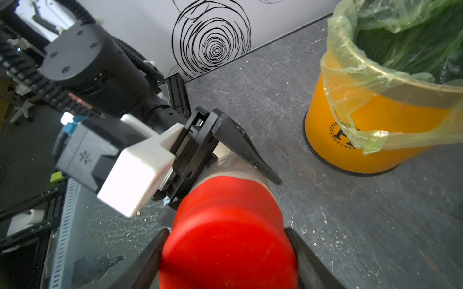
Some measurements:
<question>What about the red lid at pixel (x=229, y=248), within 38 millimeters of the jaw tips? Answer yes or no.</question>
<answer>yes</answer>
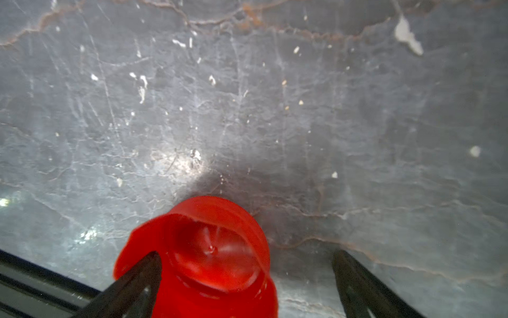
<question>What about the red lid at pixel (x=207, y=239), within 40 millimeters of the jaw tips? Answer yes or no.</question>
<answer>yes</answer>
